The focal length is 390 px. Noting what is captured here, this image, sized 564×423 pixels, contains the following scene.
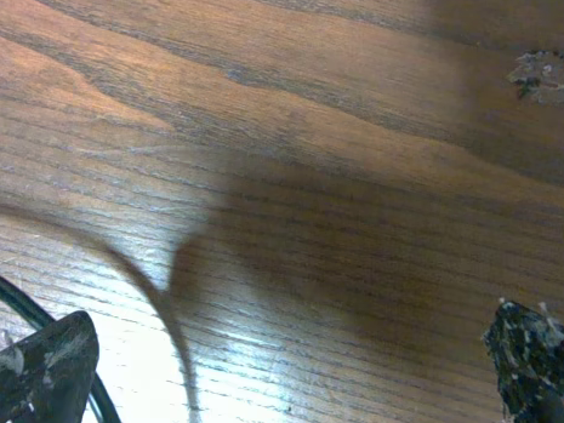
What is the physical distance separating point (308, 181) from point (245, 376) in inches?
2.51

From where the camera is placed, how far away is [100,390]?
0.122m

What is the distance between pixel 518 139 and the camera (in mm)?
117

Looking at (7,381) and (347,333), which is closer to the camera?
(7,381)

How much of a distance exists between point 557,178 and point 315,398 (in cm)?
9.9

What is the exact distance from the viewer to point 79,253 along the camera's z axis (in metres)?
0.125

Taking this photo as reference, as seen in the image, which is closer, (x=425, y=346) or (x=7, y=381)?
(x=7, y=381)

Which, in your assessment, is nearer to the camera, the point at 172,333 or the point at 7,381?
the point at 7,381

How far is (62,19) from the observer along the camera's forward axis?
0.409 ft

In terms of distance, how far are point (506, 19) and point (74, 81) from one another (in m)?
0.135

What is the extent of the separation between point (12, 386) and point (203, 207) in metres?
0.067

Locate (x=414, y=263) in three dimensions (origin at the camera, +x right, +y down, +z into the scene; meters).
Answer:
(0.040, 0.016, 0.119)

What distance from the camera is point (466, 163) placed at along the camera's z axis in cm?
11.8

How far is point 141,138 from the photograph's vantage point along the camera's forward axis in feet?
0.405

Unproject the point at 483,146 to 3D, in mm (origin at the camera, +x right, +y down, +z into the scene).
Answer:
(61, -20, 118)

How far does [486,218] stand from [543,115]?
0.116ft

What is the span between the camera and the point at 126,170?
12.4cm

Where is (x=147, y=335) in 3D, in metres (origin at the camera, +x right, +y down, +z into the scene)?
(-0.042, 0.039, 0.124)

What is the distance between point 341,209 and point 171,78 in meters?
0.067

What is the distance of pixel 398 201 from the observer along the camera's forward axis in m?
0.119

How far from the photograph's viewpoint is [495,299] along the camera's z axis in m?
0.118
